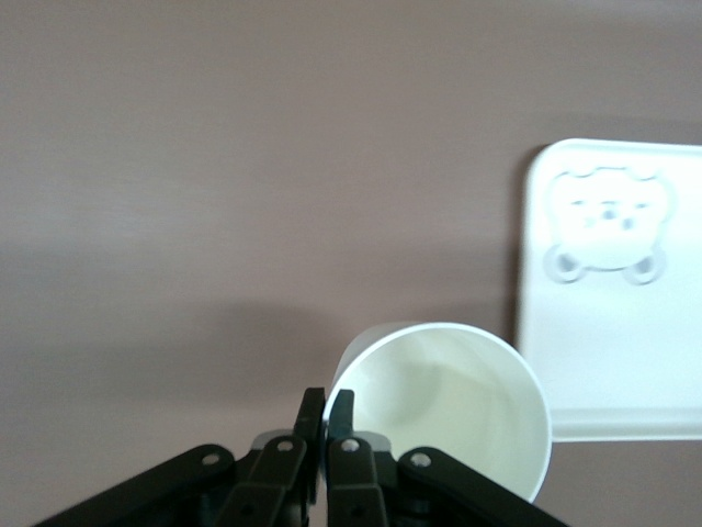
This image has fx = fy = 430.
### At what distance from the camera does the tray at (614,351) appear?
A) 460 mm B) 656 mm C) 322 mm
C)

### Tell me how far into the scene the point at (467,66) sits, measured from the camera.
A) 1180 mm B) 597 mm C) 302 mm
C)

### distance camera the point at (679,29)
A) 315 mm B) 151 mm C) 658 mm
A)

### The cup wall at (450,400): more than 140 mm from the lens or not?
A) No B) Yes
B)

